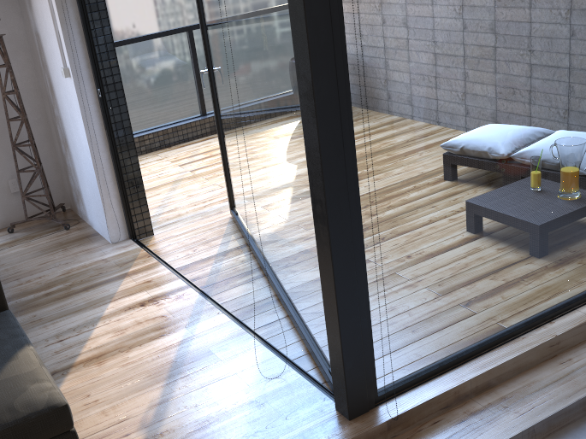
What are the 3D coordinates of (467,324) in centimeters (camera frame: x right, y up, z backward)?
(75, -45, -332)

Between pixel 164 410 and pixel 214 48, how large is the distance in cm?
232

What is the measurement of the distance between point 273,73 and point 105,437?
1.67 m

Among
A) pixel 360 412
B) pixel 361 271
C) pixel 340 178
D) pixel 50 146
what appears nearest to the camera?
pixel 340 178

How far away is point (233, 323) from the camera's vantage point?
3880 millimetres

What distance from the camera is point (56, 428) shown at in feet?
9.03

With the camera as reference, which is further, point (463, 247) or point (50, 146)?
point (50, 146)

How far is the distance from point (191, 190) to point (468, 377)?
3.33 meters

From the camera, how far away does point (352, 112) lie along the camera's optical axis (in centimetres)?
270

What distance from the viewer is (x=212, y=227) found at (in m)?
5.23

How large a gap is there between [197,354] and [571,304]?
1.78 meters

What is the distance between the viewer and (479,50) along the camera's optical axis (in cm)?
293

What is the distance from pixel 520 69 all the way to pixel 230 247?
235 cm

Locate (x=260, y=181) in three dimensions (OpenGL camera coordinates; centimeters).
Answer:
(-17, 20, -401)

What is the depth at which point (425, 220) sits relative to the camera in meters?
3.02

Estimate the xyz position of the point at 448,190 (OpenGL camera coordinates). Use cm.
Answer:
(61, 12, -304)

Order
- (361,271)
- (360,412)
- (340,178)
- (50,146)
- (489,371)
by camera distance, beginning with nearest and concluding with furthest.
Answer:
(340,178)
(361,271)
(360,412)
(489,371)
(50,146)

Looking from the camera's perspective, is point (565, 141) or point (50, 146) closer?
point (565, 141)

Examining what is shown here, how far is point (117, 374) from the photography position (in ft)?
11.6

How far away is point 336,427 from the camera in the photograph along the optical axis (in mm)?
3011

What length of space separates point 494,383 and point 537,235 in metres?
0.68

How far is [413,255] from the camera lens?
120 inches

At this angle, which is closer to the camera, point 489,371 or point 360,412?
point 360,412
